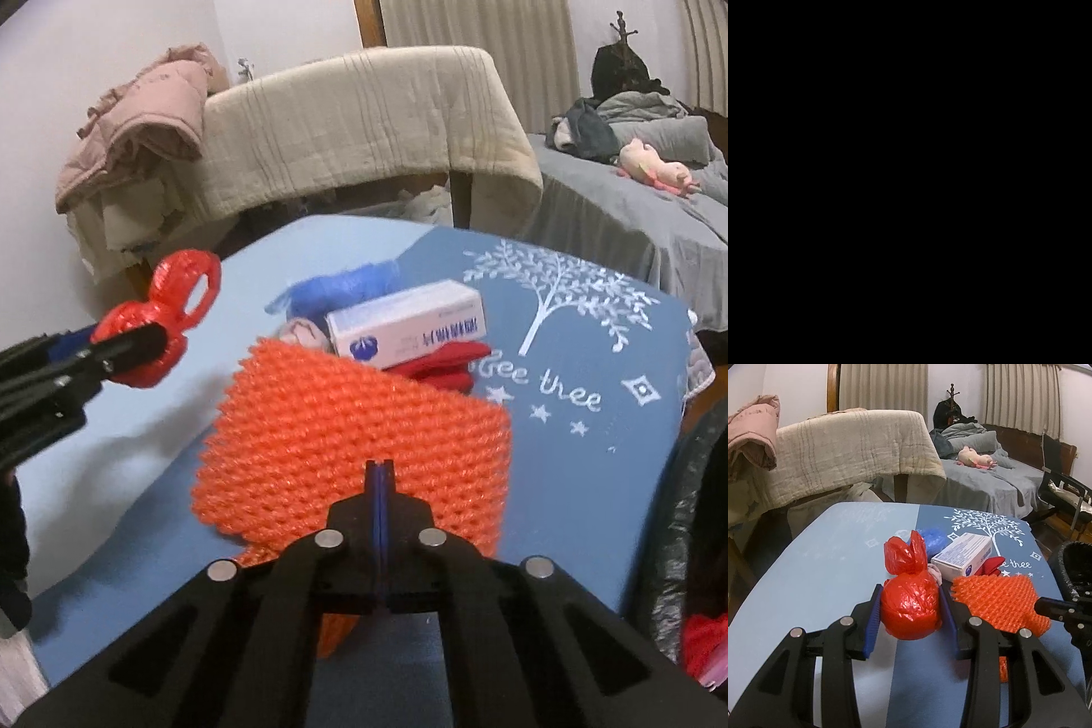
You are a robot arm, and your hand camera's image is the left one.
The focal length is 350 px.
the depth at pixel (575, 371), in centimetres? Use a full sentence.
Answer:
Relative to the camera, pixel (575, 371) sits at a depth of 21.0 centimetres.
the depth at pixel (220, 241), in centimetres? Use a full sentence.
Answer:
Relative to the camera, pixel (220, 241) sits at a depth of 174.4 centimetres.
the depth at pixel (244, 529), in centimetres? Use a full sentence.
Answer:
Relative to the camera, pixel (244, 529) sits at a depth of 13.9 centimetres.
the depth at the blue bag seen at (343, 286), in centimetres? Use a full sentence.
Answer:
Relative to the camera, the blue bag seen at (343, 286) sits at a depth of 26.1 centimetres.
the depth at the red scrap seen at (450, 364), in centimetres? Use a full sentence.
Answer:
Relative to the camera, the red scrap seen at (450, 364) sits at a depth of 20.6 centimetres.
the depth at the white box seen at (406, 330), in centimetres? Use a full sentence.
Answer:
Relative to the camera, the white box seen at (406, 330) sits at a depth of 21.9 centimetres.
